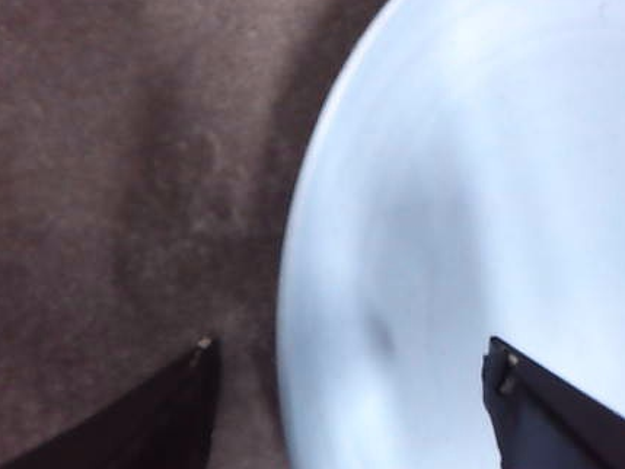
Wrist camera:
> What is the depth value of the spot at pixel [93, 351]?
135mm
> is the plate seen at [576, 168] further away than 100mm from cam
yes
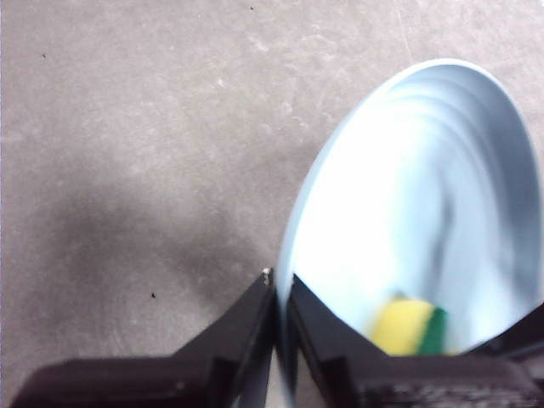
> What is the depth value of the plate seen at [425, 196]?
189mm
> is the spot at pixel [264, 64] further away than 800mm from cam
no
